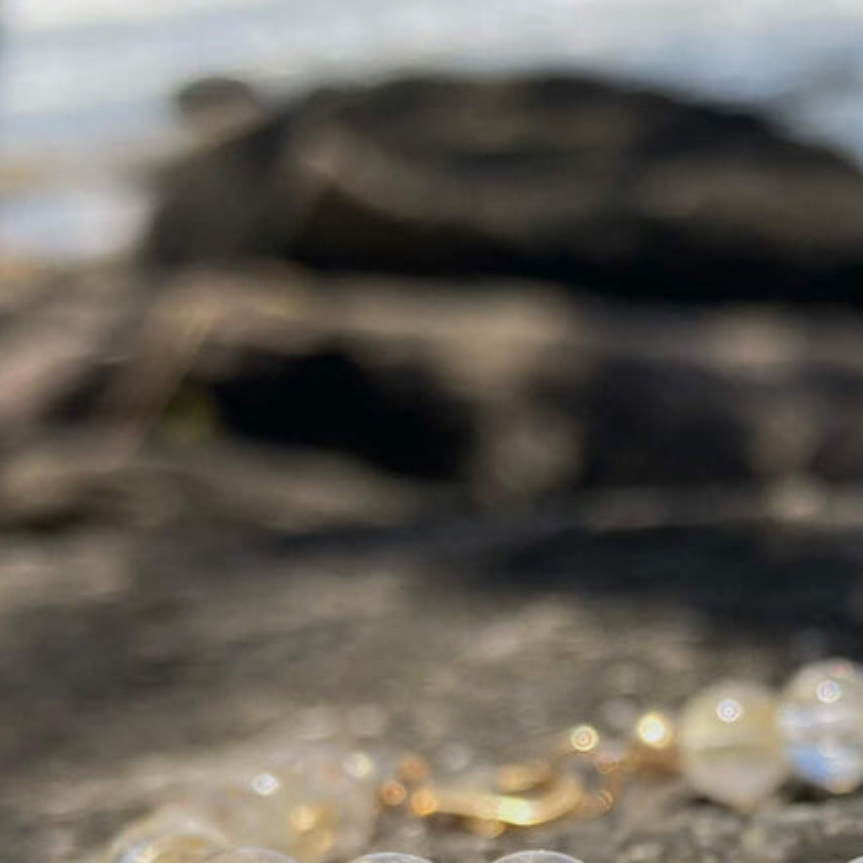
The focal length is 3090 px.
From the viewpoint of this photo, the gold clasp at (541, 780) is 16.5 cm away.
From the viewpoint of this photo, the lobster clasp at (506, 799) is 16.4 cm away.
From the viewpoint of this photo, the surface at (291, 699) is 18.3 cm away.
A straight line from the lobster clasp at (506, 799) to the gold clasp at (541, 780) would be 0.2 cm long.
